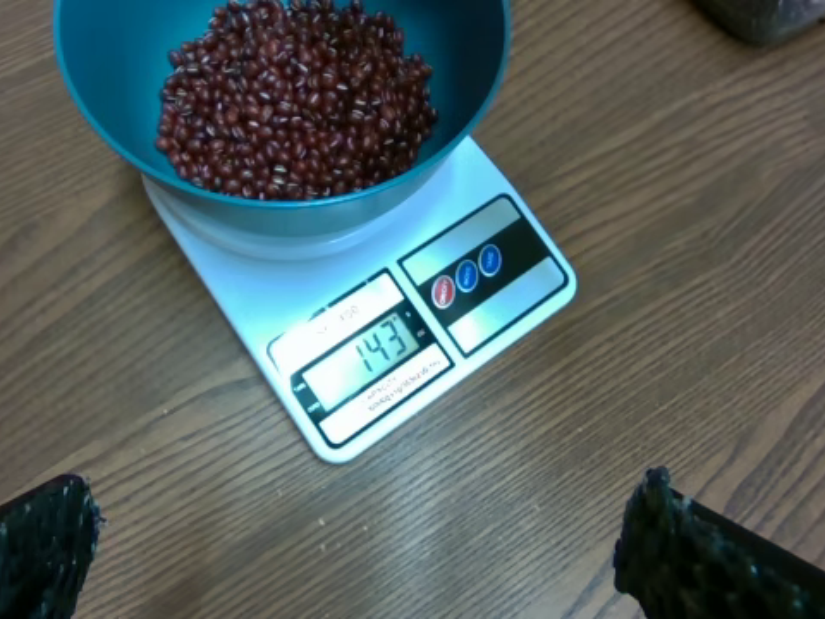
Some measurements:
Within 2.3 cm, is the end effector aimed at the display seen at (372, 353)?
No
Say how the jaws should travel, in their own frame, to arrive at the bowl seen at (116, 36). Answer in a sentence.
Move 10.3 cm to the left, 7.4 cm up and 18.1 cm forward.
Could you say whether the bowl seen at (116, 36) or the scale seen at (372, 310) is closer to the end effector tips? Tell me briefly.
The scale is the nearer one.
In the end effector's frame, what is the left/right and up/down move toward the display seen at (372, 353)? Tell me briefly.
Move 0.2 cm to the right and 5.6 cm down.
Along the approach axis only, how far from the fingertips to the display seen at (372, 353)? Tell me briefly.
Approx. 14.9 cm.
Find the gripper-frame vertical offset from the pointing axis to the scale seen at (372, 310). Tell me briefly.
It's 4.0 cm down in the gripper's frame.
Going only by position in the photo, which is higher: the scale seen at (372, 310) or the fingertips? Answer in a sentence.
The scale seen at (372, 310) is higher in the photo.
